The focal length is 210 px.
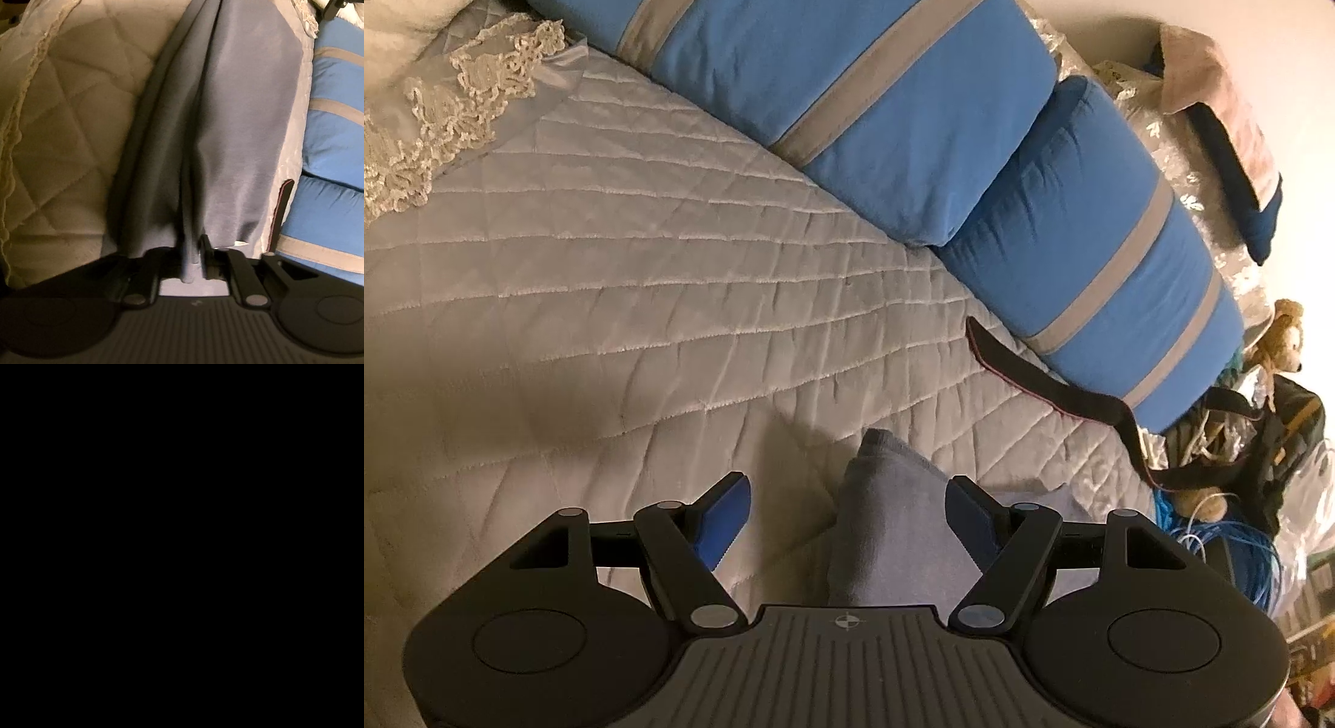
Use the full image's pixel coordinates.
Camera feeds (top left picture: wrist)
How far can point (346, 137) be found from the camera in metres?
0.416

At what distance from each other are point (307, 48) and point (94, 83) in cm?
64.0

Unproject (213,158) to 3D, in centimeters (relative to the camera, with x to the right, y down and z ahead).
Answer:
(2.1, -1.6, 14.1)

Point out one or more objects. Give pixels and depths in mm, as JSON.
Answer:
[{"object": "quilted bedspread", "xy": [64, 126], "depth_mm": 95}, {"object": "grey garment", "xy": [224, 126], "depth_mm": 141}]

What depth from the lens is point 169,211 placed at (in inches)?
5.23

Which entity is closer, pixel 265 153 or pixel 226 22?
pixel 226 22

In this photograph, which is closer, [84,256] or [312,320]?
[312,320]

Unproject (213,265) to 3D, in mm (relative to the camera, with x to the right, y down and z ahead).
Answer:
(14, 39, 92)

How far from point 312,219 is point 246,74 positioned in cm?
44.0

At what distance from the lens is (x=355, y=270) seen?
1.198ft

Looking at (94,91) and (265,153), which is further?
(265,153)

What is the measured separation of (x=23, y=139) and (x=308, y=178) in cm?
57.5

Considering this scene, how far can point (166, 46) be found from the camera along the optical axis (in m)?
0.120

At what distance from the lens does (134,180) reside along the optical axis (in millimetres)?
124

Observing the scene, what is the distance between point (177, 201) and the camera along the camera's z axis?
0.135 meters

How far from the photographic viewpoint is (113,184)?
0.122 metres

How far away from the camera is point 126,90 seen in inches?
4.44

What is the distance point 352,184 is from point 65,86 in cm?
63.0
